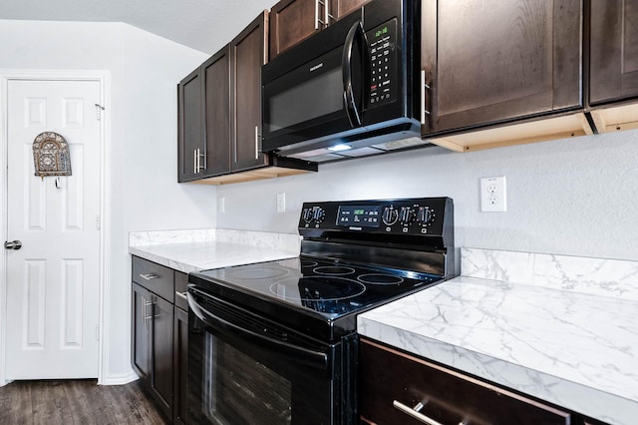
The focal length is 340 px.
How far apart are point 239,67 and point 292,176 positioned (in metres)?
0.66

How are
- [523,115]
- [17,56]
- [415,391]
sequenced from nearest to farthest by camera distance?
[415,391] → [523,115] → [17,56]

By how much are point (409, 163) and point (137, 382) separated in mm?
2243

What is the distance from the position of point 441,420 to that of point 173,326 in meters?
1.38

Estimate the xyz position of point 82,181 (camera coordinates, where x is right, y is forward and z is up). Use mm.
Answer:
(-1605, 2293, 213)

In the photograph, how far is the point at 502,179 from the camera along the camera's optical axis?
1.18 m

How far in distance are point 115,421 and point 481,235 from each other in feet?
6.86

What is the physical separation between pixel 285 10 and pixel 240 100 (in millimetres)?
522

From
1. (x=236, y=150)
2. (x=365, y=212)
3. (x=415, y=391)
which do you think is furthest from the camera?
(x=236, y=150)

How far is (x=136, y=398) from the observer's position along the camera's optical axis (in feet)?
6.81

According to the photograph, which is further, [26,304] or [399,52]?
[26,304]

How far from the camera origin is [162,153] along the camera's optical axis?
8.17ft

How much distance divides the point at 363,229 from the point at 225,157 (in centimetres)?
101

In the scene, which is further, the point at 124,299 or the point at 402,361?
the point at 124,299

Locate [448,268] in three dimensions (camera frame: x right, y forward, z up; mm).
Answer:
(456, 1194, -199)

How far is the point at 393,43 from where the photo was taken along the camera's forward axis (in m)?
1.05

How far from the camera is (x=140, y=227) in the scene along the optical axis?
238 cm

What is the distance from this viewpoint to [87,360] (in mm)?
2297

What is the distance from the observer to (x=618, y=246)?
0.96 metres

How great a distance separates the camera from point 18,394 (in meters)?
2.12

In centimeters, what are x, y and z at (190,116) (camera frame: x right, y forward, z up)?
(-89, 236, 67)

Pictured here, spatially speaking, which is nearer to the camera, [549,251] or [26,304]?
[549,251]

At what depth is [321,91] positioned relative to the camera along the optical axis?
1.26 metres
